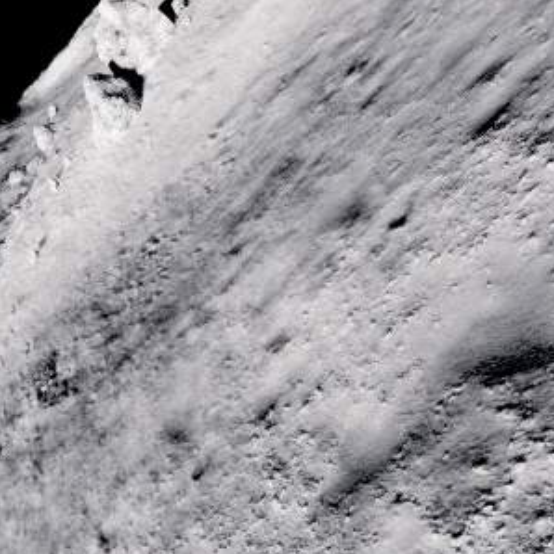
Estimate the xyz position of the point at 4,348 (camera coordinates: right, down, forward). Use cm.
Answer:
(-1111, 289, 2304)

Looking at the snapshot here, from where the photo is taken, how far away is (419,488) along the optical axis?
15.3 ft

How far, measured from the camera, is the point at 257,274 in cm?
1015

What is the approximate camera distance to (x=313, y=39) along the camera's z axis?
15691 millimetres

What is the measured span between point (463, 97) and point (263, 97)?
32.5ft

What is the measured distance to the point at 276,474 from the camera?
658cm

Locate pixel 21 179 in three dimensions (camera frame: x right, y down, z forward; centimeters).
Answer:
(-2664, -1009, 5908)

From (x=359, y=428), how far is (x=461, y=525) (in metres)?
1.75

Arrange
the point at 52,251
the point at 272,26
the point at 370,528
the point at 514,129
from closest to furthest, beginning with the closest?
the point at 370,528, the point at 514,129, the point at 272,26, the point at 52,251

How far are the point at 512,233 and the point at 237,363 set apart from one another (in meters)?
4.76

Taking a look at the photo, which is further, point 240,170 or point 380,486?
point 240,170

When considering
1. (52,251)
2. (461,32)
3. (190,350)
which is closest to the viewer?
(461,32)

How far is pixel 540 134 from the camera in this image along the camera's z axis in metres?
5.78

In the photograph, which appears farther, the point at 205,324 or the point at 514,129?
the point at 205,324

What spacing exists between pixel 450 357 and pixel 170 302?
9.07 m

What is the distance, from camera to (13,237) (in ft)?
108

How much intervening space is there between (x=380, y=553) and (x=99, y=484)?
738 centimetres

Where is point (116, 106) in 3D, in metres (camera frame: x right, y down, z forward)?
(-6.90, -7.17, 24.53)

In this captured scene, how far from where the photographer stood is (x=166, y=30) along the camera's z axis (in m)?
25.6

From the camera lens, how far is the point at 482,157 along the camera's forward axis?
6.37 meters

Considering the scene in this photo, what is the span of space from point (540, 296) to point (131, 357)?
33.5 ft

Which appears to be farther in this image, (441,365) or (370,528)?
(441,365)

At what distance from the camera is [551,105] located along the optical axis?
587 cm
